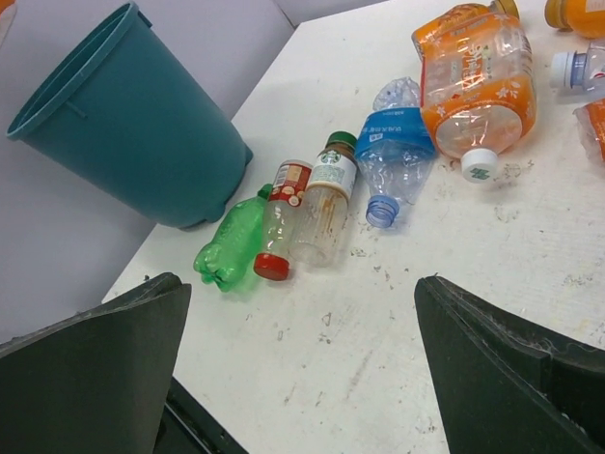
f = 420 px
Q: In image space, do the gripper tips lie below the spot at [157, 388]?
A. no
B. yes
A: A.
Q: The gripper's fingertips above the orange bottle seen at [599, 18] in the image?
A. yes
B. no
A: B.
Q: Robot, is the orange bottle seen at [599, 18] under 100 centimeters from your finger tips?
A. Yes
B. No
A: A.
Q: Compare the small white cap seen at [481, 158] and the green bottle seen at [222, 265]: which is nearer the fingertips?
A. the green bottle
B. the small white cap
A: B.
